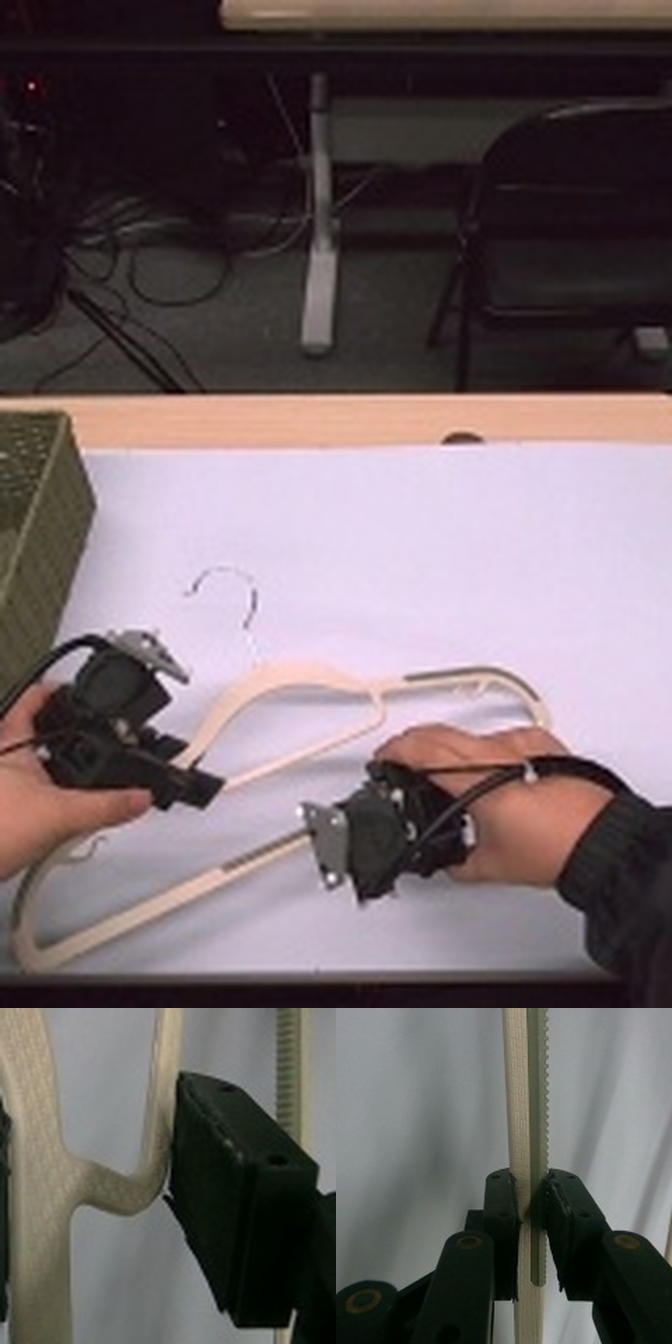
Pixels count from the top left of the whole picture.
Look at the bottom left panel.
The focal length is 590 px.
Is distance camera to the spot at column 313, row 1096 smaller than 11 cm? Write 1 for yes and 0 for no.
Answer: 0
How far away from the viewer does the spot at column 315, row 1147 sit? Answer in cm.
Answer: Approximately 20.9 cm.
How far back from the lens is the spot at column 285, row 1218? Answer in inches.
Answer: That's 3.4 in.
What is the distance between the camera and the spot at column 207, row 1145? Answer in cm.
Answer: The spot at column 207, row 1145 sits about 9.6 cm away.
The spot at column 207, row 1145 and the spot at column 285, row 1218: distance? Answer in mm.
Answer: Estimated: 18 mm.
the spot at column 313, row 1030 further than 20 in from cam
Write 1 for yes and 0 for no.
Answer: 0
